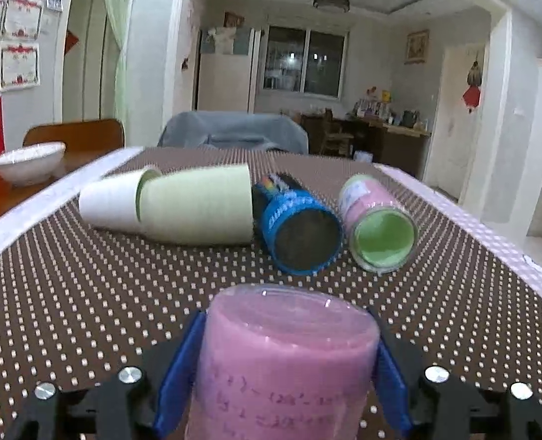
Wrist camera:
Report the depth value at the spot at pixel (312, 73). Use centimeters.
454.3

Which is closest to the camera between the spot at pixel (332, 402) and the spot at pixel (514, 191)?
spot at pixel (332, 402)

Quick one: depth of the spot at pixel (250, 321) in centimeters?
8.1

Out of the spot at pixel (258, 198) and the spot at pixel (509, 222), which one is the farther away?
spot at pixel (509, 222)

